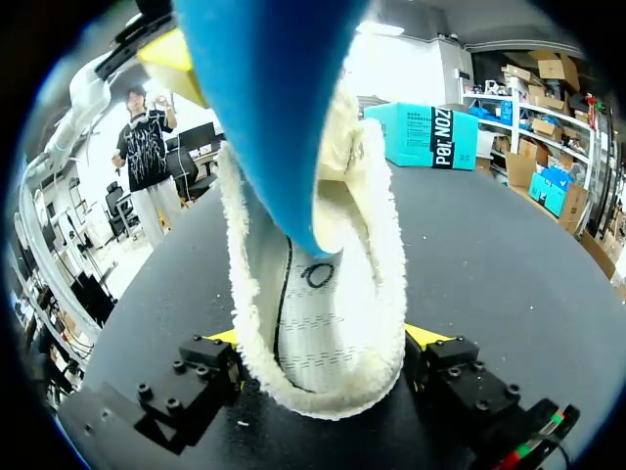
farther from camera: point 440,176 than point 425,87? No.
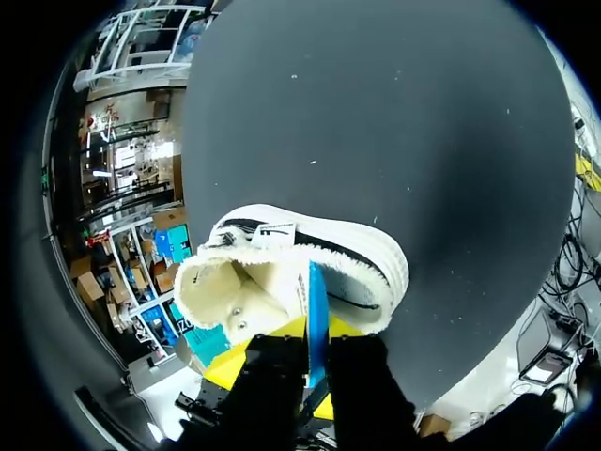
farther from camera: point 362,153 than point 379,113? Yes.
